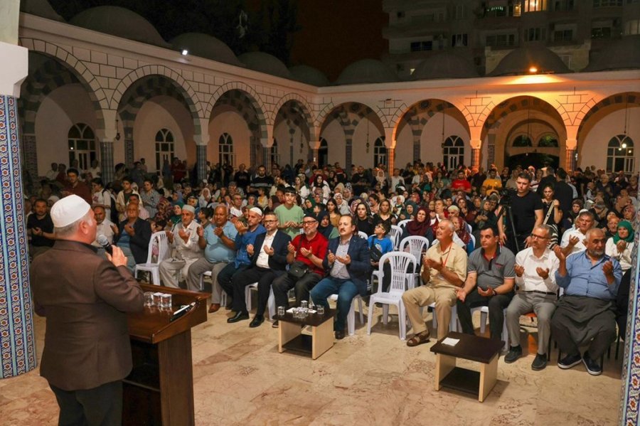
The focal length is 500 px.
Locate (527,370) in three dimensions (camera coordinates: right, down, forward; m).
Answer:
(1.98, 1.51, 4.78)

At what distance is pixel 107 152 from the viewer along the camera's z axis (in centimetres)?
1246

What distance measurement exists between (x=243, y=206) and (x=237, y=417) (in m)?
5.90

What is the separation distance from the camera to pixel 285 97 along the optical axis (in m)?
18.6

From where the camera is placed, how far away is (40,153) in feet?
46.6

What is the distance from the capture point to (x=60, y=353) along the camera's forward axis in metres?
2.61

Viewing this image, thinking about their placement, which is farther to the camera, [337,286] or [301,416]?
[337,286]

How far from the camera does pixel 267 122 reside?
17719 mm

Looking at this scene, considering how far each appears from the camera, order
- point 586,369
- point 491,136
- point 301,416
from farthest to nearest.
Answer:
point 491,136, point 586,369, point 301,416

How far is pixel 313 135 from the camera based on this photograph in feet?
66.5

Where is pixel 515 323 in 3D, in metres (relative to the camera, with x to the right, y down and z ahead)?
(1.95, 1.11, 5.01)

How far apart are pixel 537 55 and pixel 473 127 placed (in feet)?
13.8

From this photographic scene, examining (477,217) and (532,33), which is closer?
(477,217)

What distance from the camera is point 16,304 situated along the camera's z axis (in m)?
4.59

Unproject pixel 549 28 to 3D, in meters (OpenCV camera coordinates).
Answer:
(12.48, -10.06, 27.25)

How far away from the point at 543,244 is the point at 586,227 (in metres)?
1.04

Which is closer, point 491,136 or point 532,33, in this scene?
point 491,136

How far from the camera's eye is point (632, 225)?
20.6 feet

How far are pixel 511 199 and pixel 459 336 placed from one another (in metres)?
2.75

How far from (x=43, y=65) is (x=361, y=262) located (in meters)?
12.1

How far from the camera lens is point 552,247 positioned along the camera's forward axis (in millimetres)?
5262

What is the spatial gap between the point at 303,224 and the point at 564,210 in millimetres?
4674

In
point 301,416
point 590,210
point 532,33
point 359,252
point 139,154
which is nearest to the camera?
point 301,416
